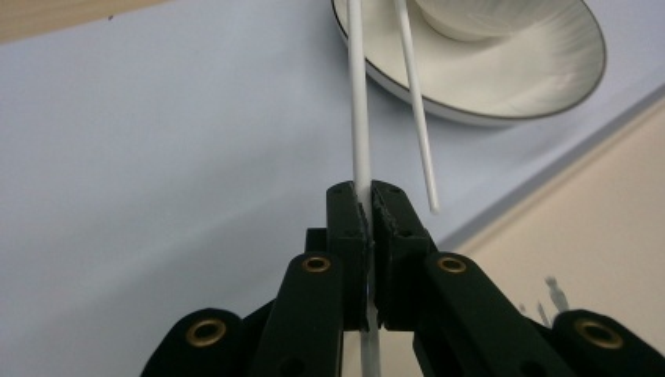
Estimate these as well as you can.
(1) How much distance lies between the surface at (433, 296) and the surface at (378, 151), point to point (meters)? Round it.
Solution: approx. 0.14 m
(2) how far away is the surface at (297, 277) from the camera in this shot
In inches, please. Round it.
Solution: approx. 3 in
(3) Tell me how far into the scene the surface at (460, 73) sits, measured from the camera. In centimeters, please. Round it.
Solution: approx. 23 cm
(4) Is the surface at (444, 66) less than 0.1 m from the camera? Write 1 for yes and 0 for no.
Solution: 0
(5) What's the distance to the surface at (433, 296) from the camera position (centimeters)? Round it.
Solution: approx. 7 cm
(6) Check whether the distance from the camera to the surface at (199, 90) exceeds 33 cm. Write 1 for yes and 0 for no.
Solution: 0
